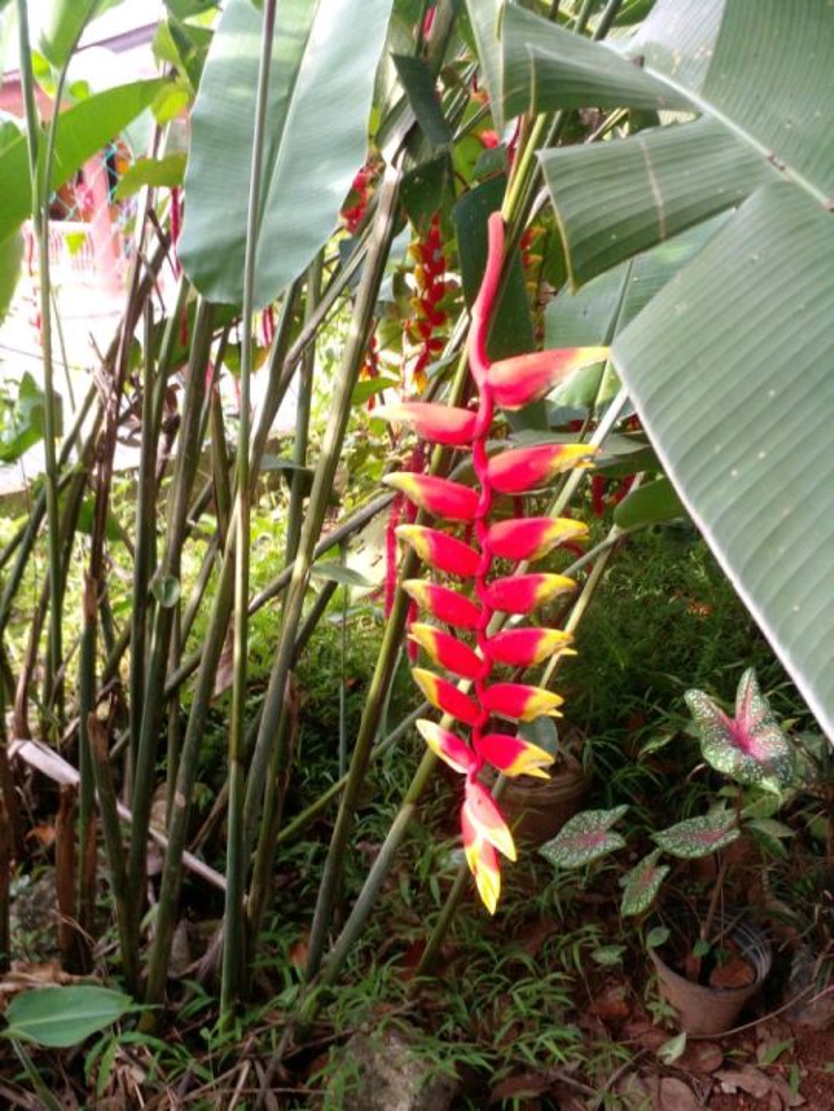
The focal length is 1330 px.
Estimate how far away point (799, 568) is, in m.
0.660
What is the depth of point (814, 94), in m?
0.836
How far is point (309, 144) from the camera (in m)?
1.409
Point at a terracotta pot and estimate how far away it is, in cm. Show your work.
Position in the image: (715, 999)
Opposite edges: (678, 1019), (765, 937)
Size in pixels = √((765 - 678)² + (1019 - 937)²) = 120 px
Actual size ≈ 16.5 cm
Distance = focal length × actual size / size in pixels = 1330 × 16.5 / 120 = 182.9 cm
